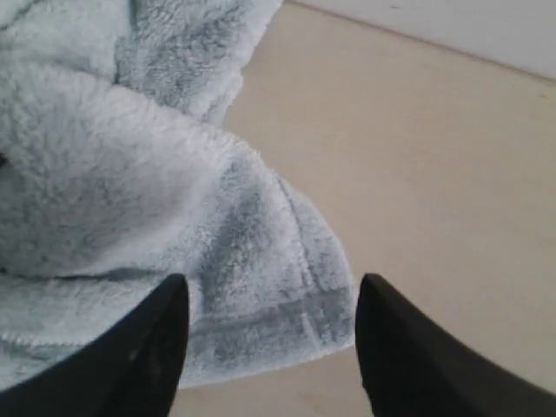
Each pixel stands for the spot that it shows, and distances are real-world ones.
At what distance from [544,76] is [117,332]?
21.2cm

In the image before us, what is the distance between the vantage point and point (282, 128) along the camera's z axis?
20.4 centimetres

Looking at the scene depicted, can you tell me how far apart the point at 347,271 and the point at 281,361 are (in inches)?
1.75

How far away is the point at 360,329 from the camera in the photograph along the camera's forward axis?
0.11 m

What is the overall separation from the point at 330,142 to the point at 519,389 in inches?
5.67

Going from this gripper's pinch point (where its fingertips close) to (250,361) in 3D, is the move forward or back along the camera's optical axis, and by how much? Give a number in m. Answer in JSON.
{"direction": "forward", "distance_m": 0.049}

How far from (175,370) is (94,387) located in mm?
42

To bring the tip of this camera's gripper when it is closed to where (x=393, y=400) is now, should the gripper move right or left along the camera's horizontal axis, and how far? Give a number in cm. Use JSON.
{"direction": "right", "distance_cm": 2.5}

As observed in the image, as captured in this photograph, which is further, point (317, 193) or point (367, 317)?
point (317, 193)

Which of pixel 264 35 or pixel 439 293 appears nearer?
pixel 439 293

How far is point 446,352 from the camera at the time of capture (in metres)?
0.08

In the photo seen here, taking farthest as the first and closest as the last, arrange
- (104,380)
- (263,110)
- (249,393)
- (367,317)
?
1. (263,110)
2. (249,393)
3. (367,317)
4. (104,380)

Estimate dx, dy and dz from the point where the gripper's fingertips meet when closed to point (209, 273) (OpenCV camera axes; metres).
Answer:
(-0.026, 0.001, 0.049)

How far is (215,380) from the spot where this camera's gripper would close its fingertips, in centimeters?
6.9

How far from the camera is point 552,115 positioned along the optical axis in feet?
0.64

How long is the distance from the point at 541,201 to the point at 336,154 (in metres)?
0.09

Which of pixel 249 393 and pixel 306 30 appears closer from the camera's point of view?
pixel 249 393

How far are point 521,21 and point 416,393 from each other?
16.8 cm

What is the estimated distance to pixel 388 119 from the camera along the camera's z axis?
0.20 metres

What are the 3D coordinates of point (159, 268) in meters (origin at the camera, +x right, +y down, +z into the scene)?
(-0.045, 0.030, 0.165)

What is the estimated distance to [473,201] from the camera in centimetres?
18.8

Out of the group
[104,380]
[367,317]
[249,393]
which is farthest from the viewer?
[249,393]

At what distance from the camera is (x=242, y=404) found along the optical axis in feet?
0.56

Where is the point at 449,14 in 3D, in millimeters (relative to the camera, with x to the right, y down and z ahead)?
(78, -79, 195)

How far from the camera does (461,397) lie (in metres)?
0.06

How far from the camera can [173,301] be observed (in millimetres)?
99

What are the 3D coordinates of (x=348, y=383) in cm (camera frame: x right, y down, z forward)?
(2.9, 7.7, 17.1)
